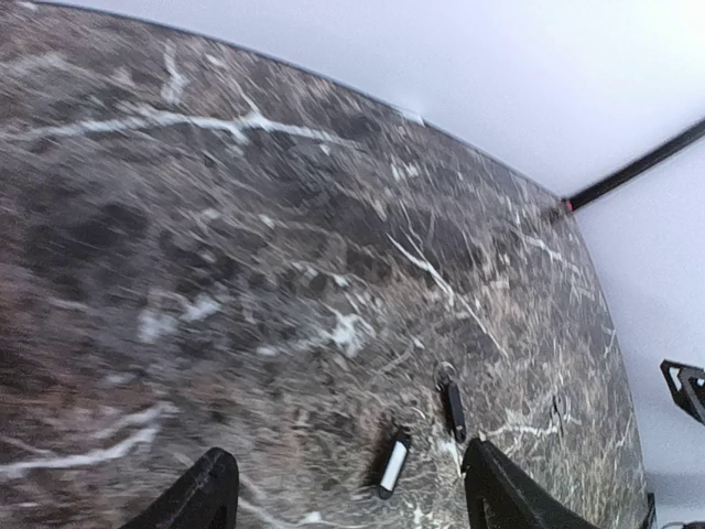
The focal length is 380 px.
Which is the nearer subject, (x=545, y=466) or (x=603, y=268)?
(x=545, y=466)

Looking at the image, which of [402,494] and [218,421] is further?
[402,494]

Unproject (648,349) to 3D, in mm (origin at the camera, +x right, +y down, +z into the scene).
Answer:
(668, 183, 626)

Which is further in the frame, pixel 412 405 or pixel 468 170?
pixel 468 170

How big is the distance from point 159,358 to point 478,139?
518 mm

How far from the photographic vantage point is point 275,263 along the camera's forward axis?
22.0 centimetres

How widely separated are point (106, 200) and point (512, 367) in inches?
14.04

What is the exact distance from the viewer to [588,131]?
536 mm

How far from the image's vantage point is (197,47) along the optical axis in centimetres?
25.1

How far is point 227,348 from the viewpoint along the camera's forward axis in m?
0.181

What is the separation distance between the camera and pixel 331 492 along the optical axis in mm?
180

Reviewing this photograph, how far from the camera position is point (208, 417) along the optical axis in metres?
0.161

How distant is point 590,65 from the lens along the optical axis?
38.7 centimetres

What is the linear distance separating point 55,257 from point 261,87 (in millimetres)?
205

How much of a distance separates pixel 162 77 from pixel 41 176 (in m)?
0.114

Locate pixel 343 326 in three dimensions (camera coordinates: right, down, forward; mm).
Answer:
(0, 37, 232)

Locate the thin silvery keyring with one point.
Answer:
(446,374)

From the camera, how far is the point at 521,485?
6.7 centimetres
